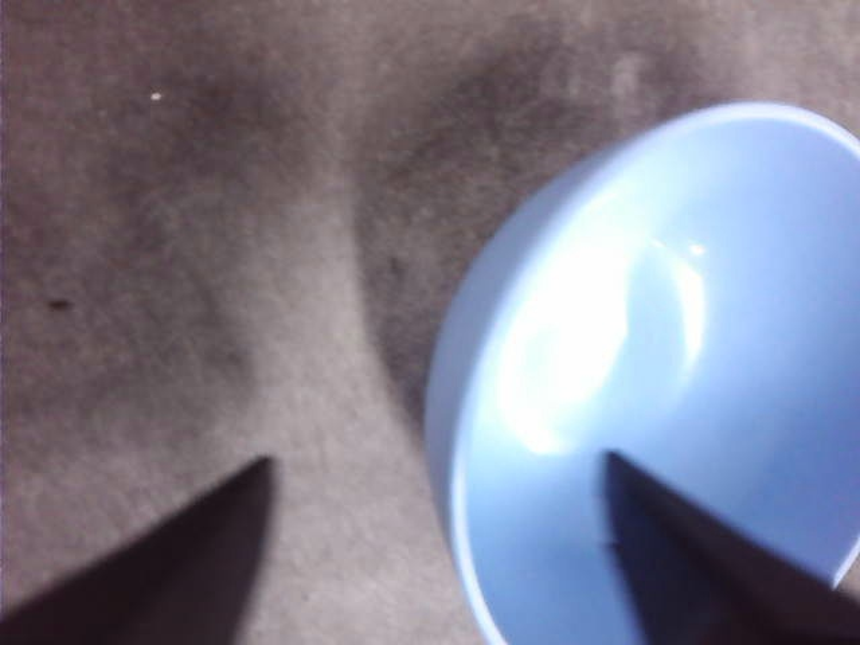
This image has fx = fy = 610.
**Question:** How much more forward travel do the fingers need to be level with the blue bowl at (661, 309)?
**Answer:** To be level with the blue bowl, the gripper must still advance 6.4 cm.

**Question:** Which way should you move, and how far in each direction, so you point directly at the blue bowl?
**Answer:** The planar move that aligns the end effector with the blue bowl is 6.4 cm right and 1.2 cm up.

